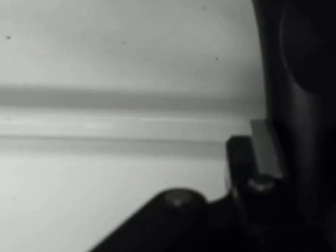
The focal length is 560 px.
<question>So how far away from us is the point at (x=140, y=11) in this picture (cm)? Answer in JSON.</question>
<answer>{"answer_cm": 23.1}</answer>
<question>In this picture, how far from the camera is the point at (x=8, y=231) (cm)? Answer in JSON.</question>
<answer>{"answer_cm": 25.0}</answer>
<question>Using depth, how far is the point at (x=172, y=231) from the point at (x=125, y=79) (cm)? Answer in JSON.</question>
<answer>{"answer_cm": 13.2}</answer>
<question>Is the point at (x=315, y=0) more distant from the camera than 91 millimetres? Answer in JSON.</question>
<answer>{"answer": true}</answer>
